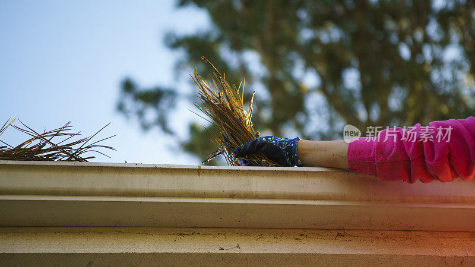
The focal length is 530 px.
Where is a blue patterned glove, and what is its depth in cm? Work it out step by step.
Location: (272, 150)
Endpoints: (236, 148), (296, 152)
Span in pixels = √((296 − 236)² + (152 − 148)²) = 60 px
Actual span ≈ 14.5 cm
Depth = focal length × actual span ÷ span in pixels = 530 × 14.5 ÷ 60 = 128.1 cm
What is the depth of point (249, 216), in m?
1.16
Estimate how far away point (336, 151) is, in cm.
117.4
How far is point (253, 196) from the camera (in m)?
1.15
